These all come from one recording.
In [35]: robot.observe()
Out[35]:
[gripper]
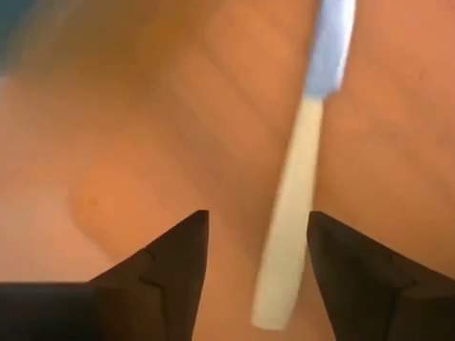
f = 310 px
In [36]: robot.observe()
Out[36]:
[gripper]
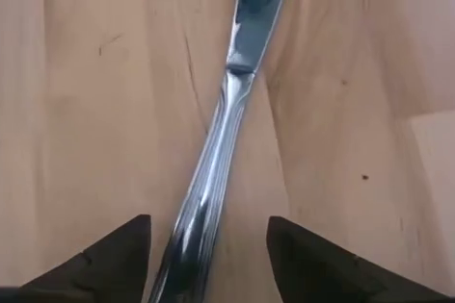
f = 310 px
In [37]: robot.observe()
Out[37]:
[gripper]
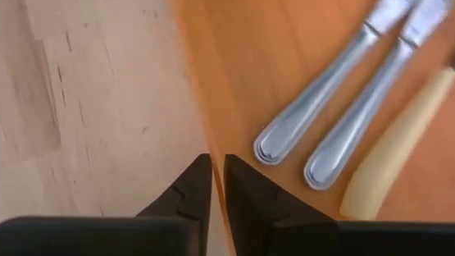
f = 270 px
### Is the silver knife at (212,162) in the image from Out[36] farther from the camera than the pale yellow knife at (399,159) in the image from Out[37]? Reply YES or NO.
NO

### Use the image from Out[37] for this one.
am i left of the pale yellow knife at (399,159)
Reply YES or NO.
YES

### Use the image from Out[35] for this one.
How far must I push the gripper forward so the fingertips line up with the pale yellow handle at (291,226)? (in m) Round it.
about 0.03 m

